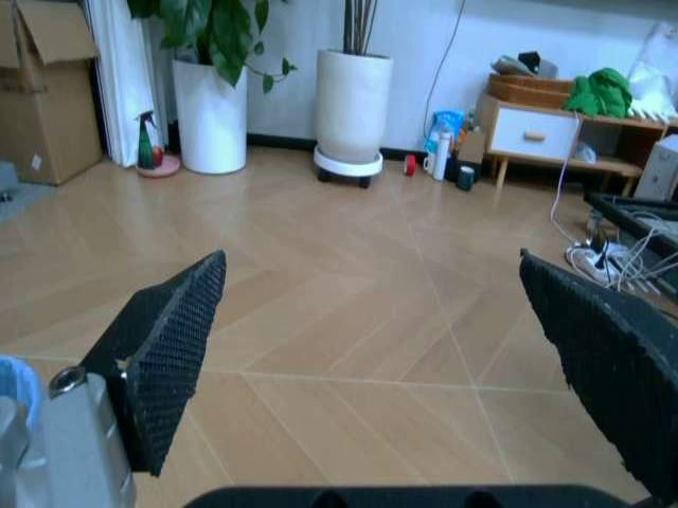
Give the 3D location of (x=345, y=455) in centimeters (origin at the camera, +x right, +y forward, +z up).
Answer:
(2.2, 73.3, -32.1)

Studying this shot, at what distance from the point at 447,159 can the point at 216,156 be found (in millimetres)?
1353

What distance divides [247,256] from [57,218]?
31.01 inches

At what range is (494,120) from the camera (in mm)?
1973

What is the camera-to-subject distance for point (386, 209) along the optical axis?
1715 mm

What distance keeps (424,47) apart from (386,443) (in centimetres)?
189.4

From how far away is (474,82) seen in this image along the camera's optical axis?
216.5 cm

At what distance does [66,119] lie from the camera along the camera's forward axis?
1.56 m

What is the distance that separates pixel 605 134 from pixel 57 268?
292.3 cm

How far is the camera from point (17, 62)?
1332 millimetres

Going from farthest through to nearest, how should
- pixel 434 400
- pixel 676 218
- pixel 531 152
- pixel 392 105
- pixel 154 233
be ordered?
pixel 392 105
pixel 531 152
pixel 676 218
pixel 154 233
pixel 434 400

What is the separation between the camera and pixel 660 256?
133.7 cm

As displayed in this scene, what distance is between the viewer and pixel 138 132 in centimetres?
176.0

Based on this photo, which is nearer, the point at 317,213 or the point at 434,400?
the point at 434,400

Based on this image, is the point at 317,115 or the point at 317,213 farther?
the point at 317,115

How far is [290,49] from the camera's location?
2110 mm

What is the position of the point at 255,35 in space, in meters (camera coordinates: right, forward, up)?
(-0.480, 2.055, 0.995)

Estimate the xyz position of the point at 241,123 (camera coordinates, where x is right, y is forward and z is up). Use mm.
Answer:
(-511, 1848, 537)

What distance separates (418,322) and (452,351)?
127 millimetres

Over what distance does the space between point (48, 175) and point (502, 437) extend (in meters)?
1.92

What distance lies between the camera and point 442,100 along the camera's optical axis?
2.21 metres

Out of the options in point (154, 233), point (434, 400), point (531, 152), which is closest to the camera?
point (434, 400)
